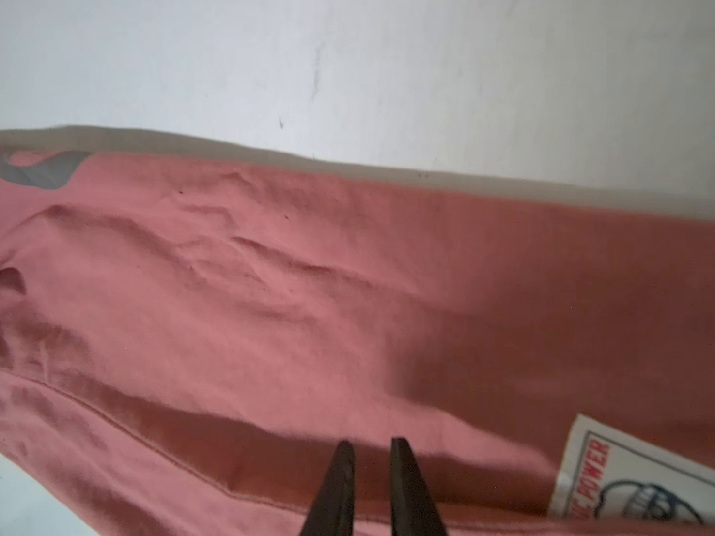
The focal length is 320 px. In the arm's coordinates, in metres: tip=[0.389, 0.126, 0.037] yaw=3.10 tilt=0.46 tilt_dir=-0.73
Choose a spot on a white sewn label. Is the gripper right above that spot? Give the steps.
White sewn label: pixel (664, 487)
Spot straight below the gripper: (365, 458)
Error right in the image ≈ 0.077 m
Error up in the image ≈ -0.001 m
Image right, in the arm's axes = (cos(yaw), sin(yaw)) = (cos(3.10), sin(3.10)) = (-0.999, 0.042)
Image up, in the arm's axes = (-sin(yaw), cos(yaw)) = (-0.042, -0.999)
Move = error right × image right + error up × image up = 0.077 × (-0.999, 0.042) + (-0.001) × (-0.042, -0.999) = (-0.077, 0.004) m
Target = tip + move = (0.389, 0.126) + (-0.077, 0.004) = (0.312, 0.130) m
Length of the move = √((-0.077)² + 0.004²) = 0.077 m
Lined up (within 0.02 m)? 0.077 ≥ 0.02, so no
